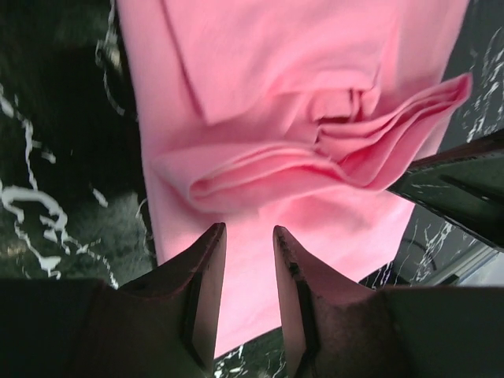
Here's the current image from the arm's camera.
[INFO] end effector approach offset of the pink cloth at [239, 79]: 4.7 cm
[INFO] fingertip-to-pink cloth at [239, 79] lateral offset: 0.5 cm to the left
